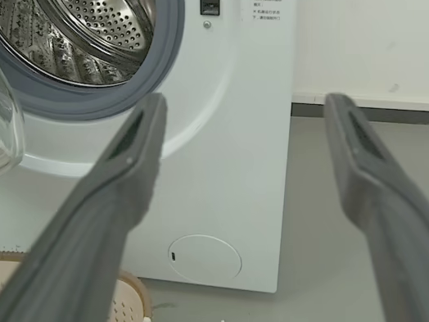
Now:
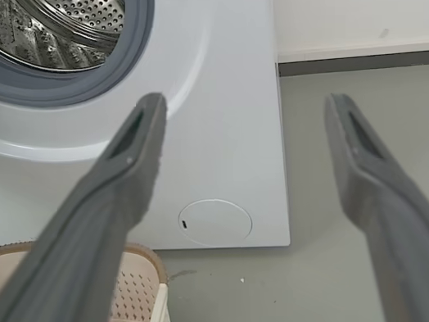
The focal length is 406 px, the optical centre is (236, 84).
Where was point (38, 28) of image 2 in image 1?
[56, 35]
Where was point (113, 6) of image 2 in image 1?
[132, 25]
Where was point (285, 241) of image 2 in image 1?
[271, 287]
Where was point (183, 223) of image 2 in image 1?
[172, 255]
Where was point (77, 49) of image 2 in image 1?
[91, 61]
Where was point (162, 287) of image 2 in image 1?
[146, 321]
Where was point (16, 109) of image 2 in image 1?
[27, 116]
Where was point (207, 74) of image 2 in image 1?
[223, 111]
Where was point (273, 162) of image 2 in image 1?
[272, 207]
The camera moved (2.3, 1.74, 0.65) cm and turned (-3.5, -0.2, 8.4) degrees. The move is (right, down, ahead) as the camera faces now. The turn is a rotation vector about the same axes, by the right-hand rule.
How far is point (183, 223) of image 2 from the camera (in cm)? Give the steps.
Same point in image 1: (172, 255)
Lens distortion: small
Without the rotation = (172, 255) rotated by (3.5, 0.2, -8.4) degrees = (198, 234)
Shift in x = 198 − 183 = 15 px
Pixels from centre = 198 − 236 = -38 px
Depth = (focal length × move right − pixels from centre × move ahead) / shift = (406 × 2.3 − (-38) × 0.65) / 15 = (933.8 − (-24.7)) / 15 = 958.5 / 15 = 63.9 cm
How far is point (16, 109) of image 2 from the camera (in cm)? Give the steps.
Same point in image 1: (27, 116)
Lens distortion: small
Without the rotation = (27, 116) rotated by (3.5, 0.2, -8.4) degrees = (35, 121)
Shift in x = 35 − 16 = 19 px
Pixels from centre = 35 − 236 = -201 px
Depth = (focal length × move right − pixels from centre × move ahead) / shift = (406 × 2.3 − (-201) × 0.65) / 19 = (933.8 − (-130.65)) / 19 = 1064.45 / 19 = 56.0 cm
